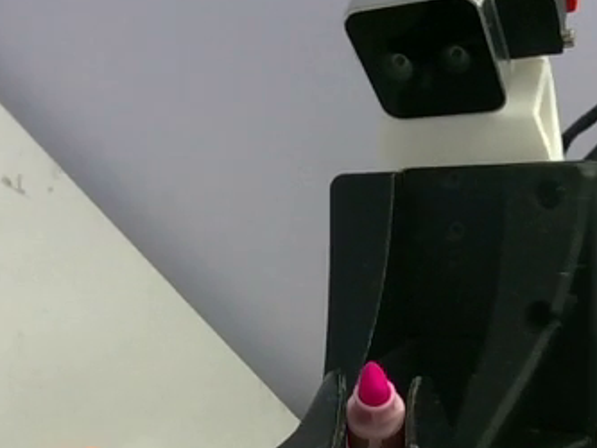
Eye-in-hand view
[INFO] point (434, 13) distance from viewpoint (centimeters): 19.2
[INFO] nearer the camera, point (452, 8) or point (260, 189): point (452, 8)
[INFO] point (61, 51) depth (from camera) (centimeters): 88.1
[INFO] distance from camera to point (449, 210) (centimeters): 19.9
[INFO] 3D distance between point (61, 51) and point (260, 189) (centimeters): 27.6
